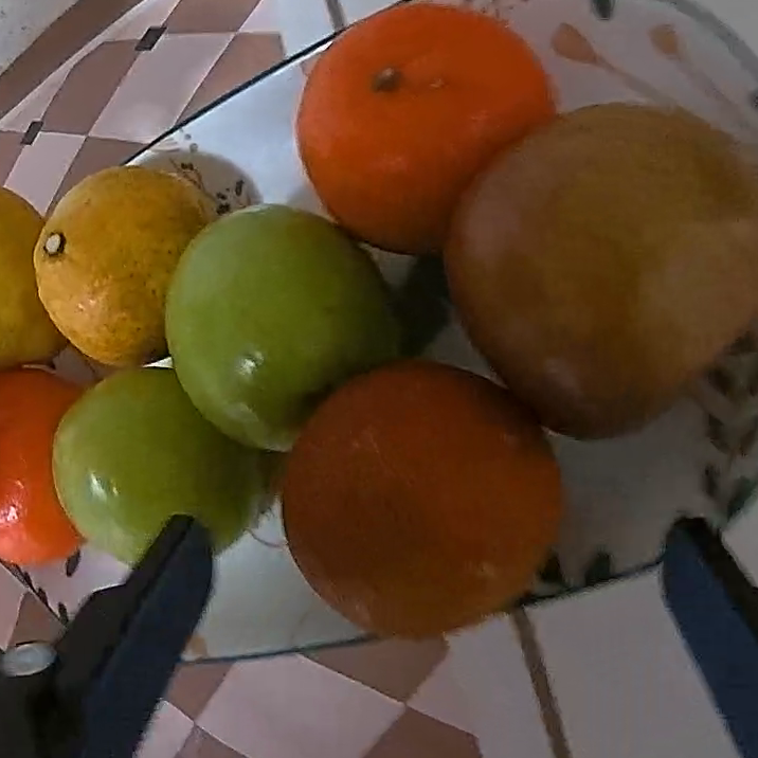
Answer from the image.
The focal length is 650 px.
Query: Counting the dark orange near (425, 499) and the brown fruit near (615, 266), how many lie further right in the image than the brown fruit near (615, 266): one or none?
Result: none
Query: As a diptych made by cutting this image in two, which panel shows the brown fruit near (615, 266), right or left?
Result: right
